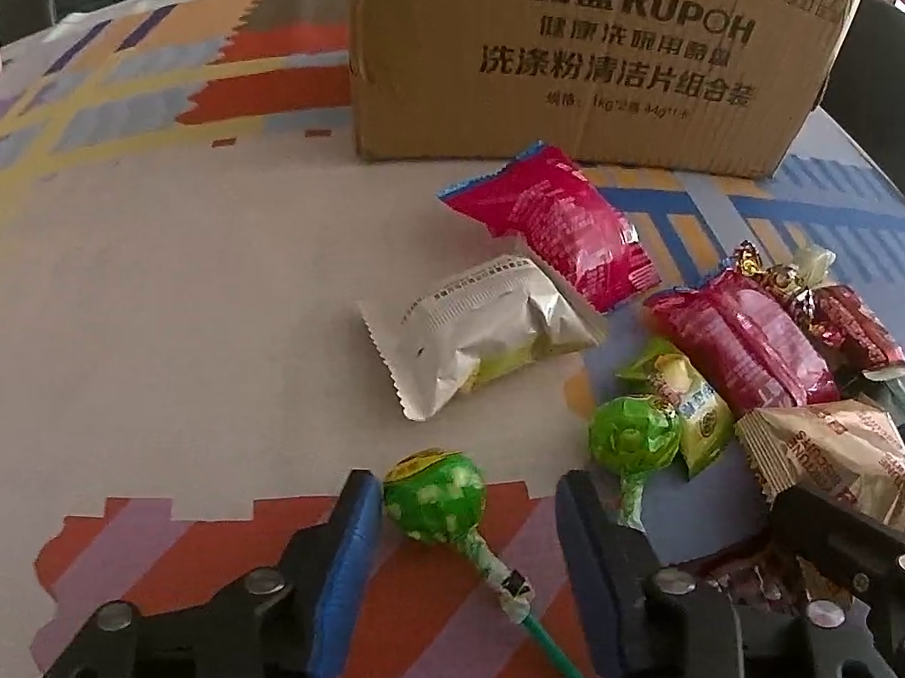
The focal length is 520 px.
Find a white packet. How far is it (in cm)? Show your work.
Pixel: (483, 335)
Opposite edges: (462, 271), (507, 374)
Size in pixels = sqrt((507 - 462)**2 + (374 - 271)**2) = 112 px
Actual size ~ 3.3 cm
Depth = focal length * actual size / size in pixels = 520 * 3.3 / 112 = 15.3 cm
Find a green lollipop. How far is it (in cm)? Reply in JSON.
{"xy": [436, 492], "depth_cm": 11.8}
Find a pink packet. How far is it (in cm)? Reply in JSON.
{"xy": [559, 225], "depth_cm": 16.5}
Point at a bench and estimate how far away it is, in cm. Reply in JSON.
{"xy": [135, 301], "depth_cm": 17.0}
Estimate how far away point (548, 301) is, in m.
0.15
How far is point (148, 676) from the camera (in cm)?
5.6
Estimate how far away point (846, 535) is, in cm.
9.8
